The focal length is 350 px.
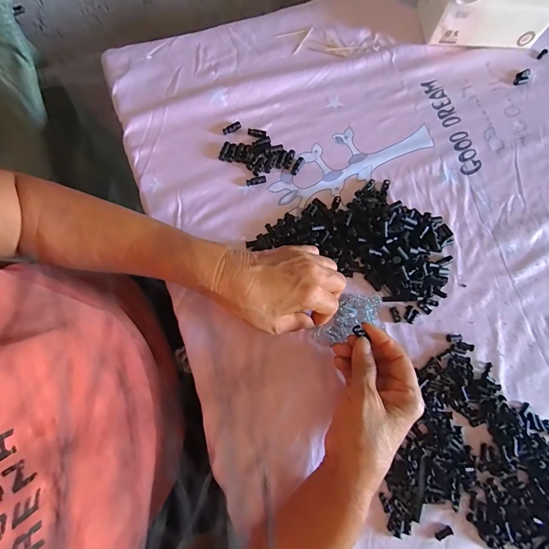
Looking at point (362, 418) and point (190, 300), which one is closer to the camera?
point (362, 418)

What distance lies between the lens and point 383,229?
397mm

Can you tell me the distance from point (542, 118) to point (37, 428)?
66.8 centimetres

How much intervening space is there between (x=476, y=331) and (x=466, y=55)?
0.404 metres

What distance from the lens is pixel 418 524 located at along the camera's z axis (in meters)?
0.330

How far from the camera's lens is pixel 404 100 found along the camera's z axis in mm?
483

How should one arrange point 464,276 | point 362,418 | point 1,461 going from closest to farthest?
point 1,461 < point 362,418 < point 464,276

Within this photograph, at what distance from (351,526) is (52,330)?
0.894 ft

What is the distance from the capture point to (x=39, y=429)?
0.228m

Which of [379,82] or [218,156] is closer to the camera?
[218,156]

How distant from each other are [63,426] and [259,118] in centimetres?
40.5

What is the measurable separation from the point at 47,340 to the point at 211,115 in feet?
1.124

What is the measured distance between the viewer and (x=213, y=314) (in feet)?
1.285

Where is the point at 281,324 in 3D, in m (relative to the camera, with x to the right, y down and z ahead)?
(0.006, 0.047, 0.330)

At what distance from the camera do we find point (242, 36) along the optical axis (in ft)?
1.641

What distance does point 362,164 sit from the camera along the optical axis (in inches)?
17.79

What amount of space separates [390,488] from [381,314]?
0.171m

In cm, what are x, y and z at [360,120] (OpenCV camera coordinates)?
(11.7, -20.9, 47.1)

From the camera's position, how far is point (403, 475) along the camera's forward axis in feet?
1.115

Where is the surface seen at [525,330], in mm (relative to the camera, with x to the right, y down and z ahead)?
(285, 64, 393)

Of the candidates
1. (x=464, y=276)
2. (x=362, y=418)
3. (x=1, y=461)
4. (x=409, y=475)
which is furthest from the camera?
(x=464, y=276)

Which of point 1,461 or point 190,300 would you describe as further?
point 190,300

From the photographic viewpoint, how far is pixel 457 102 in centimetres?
48.4
